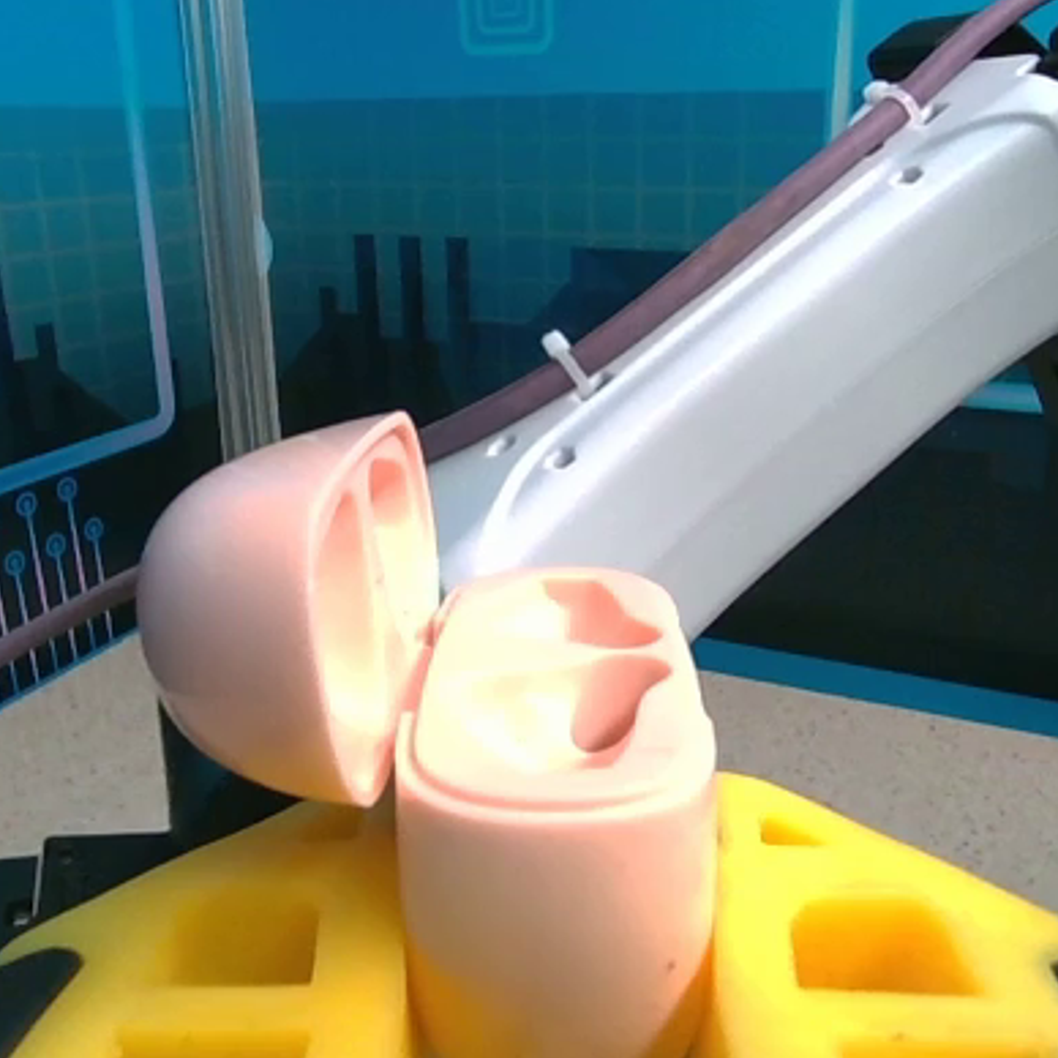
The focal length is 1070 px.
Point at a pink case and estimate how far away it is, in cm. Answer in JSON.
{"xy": [533, 710], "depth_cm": 6.8}
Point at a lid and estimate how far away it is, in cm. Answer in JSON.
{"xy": [290, 568], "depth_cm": 6.2}
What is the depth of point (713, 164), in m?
0.742
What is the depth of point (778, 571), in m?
0.802
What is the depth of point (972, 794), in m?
0.625
